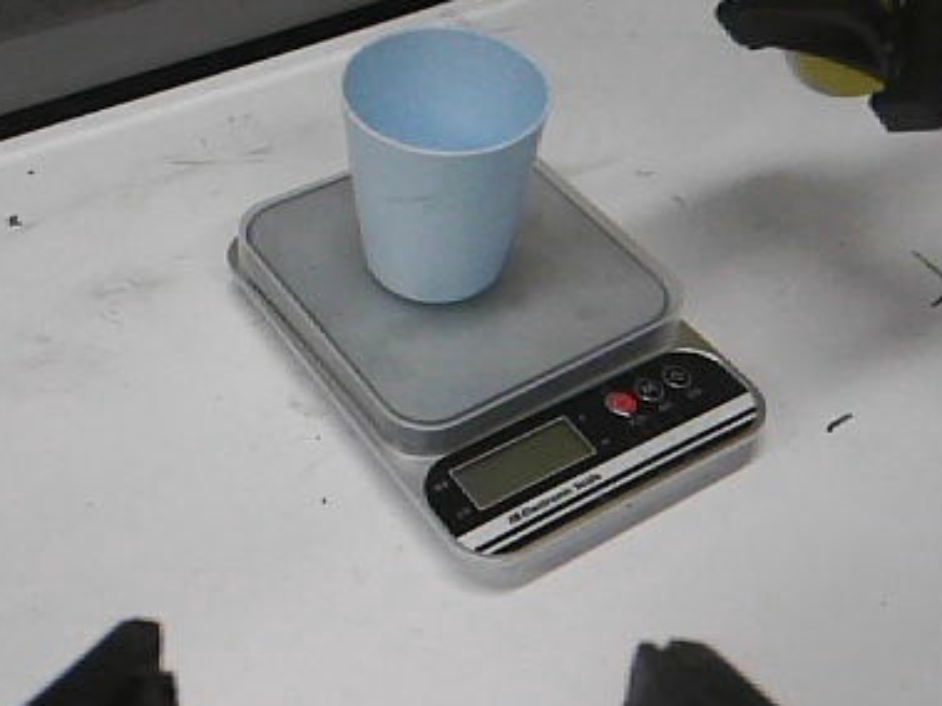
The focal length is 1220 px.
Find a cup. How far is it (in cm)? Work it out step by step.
Pixel: (448, 108)
Opposite edges: (446, 28), (446, 302)
Size in pixels = 302 - 28 = 274 px
Actual size ≈ 10.1 cm
Distance = focal length * actual size / size in pixels = 1220 * 10.1 / 274 = 45.0 cm
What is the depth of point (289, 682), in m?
0.410
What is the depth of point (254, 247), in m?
0.498
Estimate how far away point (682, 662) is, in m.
0.107
